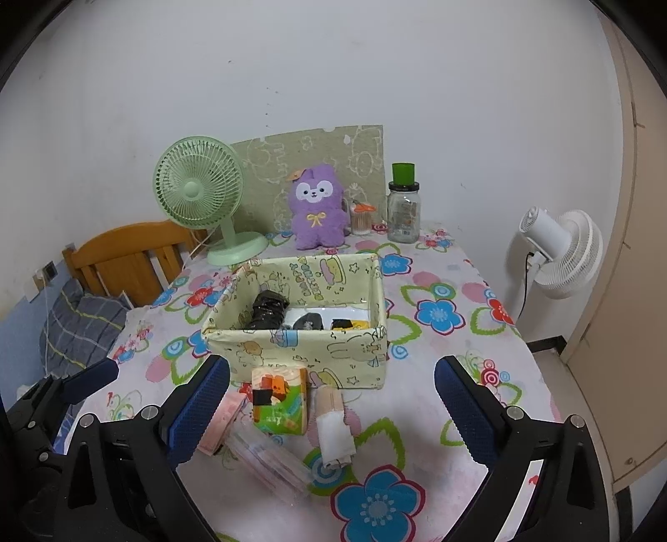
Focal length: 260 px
If I want to set a napkin beside the green fan on the side facing the purple plush toy, which side of the green fan is that in the image, left or right? Answer: Right.
If you tore the picture into two strips with a vertical tear separating the green fan from the purple plush toy, which strip would the green fan be on, the left or right strip? Answer: Left.
